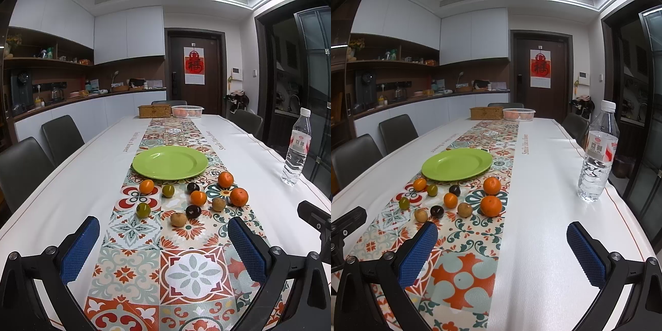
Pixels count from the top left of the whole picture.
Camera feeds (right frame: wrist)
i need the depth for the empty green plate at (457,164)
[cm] 48.0 centimetres
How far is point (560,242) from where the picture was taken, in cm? 22.2 centimetres
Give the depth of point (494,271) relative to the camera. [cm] 18.3 centimetres
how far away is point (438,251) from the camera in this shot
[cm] 21.2 centimetres
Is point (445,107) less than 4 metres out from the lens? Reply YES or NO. YES
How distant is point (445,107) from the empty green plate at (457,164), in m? 1.847 metres
